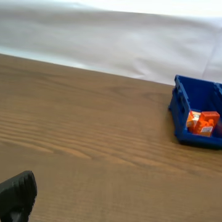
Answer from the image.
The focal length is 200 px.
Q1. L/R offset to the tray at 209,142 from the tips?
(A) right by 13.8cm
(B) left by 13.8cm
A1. (A) right by 13.8cm

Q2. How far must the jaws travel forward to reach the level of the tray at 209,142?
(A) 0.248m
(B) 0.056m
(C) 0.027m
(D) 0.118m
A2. (A) 0.248m

